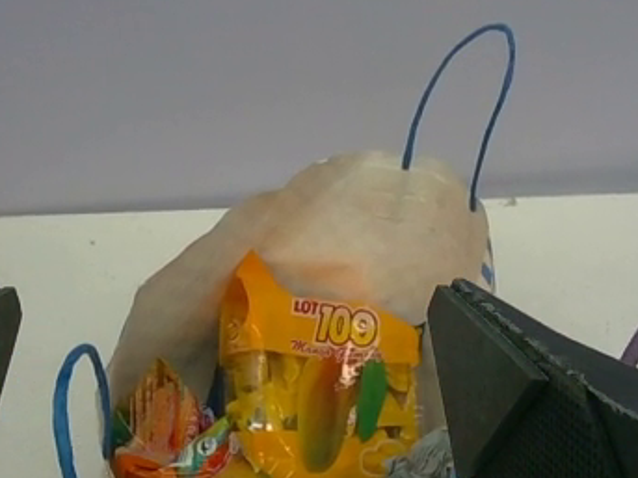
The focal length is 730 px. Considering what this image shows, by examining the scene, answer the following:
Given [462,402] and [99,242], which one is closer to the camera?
[462,402]

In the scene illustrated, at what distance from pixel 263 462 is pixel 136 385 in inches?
3.46

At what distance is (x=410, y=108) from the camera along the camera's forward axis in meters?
0.705

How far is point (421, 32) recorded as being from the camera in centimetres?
64.2

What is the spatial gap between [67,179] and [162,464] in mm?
419

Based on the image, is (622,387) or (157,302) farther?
(157,302)

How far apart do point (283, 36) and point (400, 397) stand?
0.322m

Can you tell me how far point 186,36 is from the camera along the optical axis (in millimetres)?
618

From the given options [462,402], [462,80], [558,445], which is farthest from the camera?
[462,80]

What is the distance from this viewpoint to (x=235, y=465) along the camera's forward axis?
0.383m

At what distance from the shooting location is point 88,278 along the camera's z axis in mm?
707

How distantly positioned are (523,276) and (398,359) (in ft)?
0.894

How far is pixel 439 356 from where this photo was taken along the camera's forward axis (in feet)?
0.444

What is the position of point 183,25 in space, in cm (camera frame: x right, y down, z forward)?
(-11.7, -18.4, 60.9)

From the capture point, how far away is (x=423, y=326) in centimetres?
56.7

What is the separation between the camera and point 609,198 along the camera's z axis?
0.806 m

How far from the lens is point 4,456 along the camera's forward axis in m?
0.583

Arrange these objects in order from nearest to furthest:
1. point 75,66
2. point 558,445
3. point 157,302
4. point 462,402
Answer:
1. point 558,445
2. point 462,402
3. point 157,302
4. point 75,66

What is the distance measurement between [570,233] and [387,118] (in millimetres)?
229

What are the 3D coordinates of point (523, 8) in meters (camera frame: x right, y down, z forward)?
(0.176, -0.200, 0.636)

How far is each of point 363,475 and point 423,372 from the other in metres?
0.091

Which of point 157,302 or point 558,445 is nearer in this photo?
point 558,445

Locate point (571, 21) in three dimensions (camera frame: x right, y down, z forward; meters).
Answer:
(0.222, -0.192, 0.652)
